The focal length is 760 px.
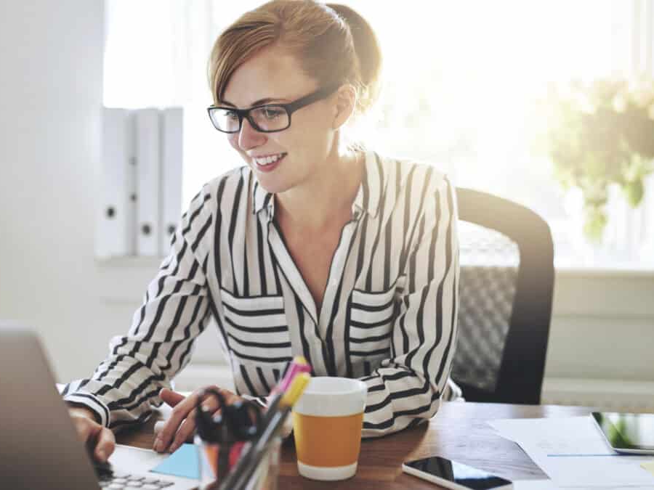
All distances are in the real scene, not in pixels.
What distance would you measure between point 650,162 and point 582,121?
25cm

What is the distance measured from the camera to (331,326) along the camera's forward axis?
4.11 feet

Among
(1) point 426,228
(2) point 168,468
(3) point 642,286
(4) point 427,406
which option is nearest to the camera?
(2) point 168,468

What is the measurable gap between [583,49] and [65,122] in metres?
1.62

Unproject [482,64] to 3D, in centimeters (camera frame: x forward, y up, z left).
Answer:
(247, 58, -50)

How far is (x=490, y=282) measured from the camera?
4.52 feet

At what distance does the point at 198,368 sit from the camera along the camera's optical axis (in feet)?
7.18

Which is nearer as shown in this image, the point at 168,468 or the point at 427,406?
the point at 168,468

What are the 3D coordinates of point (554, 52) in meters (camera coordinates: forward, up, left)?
(2.44, 0.61, -0.72)

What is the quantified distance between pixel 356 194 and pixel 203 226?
0.87ft

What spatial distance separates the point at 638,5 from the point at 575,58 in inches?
9.6

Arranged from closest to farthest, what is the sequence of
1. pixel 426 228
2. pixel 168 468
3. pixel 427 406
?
pixel 168 468
pixel 427 406
pixel 426 228

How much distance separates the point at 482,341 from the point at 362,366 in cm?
26

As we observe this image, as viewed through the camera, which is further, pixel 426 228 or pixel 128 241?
pixel 128 241

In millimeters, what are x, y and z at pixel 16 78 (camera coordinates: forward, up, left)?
(2263, 499, 927)

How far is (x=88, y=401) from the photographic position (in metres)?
0.93

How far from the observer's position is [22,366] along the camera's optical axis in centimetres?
54

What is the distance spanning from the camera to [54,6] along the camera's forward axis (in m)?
2.25

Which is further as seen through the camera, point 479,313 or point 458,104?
point 458,104

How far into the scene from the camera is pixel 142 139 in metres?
2.21

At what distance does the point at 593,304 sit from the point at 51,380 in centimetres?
187

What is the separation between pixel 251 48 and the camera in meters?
1.12

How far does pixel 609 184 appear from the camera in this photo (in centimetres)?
230
